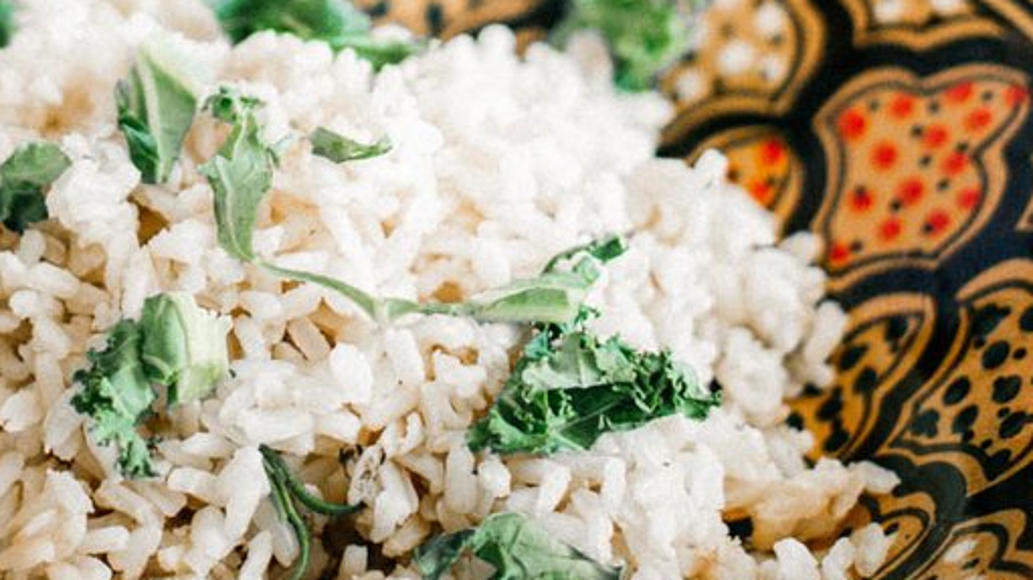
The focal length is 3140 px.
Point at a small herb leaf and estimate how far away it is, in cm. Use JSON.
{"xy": [583, 395], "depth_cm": 41.6}
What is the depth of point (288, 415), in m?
0.409
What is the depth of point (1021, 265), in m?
0.435
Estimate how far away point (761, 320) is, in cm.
44.7
